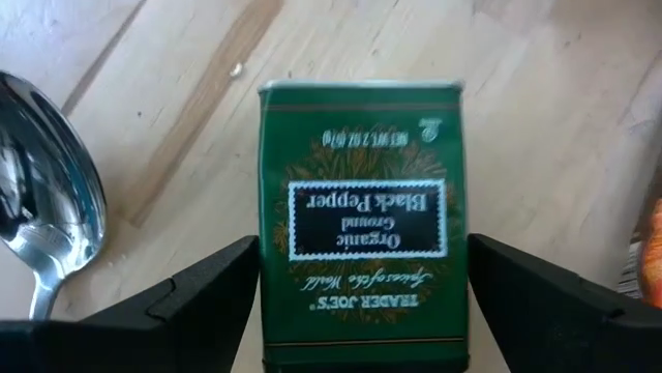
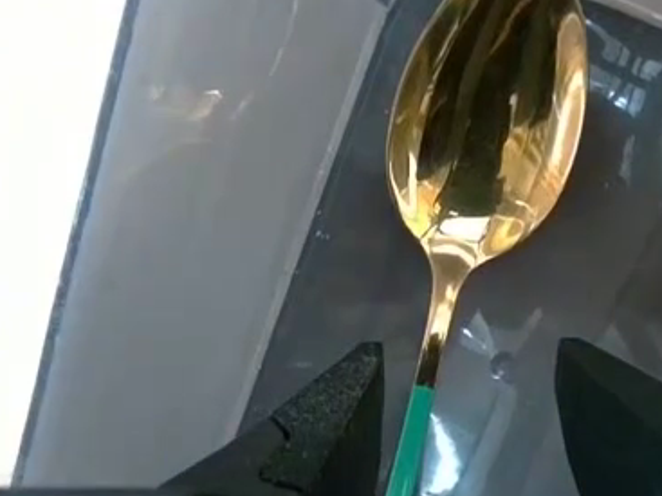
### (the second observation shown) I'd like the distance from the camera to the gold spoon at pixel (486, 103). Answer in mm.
115mm.

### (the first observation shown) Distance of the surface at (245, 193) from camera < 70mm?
No.

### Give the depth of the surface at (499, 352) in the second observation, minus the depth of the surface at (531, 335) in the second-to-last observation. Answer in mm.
73mm.

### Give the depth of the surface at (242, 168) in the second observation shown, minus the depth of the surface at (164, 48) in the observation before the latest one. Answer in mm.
37mm.

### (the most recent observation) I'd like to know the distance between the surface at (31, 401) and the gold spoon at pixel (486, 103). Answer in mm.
164mm.

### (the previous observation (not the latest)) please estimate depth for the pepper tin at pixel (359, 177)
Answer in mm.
87mm.

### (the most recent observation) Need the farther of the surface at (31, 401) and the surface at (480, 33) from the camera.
The surface at (31, 401).

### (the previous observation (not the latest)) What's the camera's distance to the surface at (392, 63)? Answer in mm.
124mm.

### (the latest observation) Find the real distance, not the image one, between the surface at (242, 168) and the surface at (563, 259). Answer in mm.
86mm.

